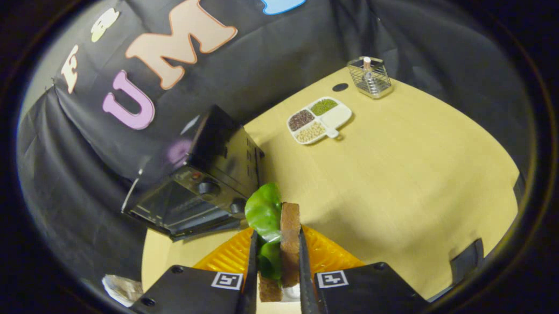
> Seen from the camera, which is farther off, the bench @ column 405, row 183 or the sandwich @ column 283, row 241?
bench
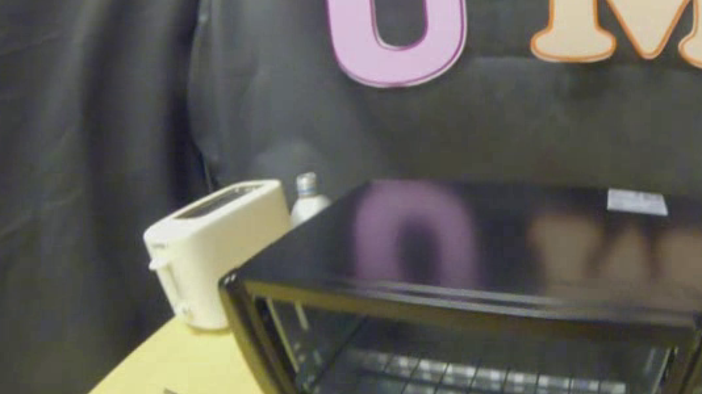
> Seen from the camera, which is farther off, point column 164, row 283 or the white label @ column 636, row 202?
point column 164, row 283
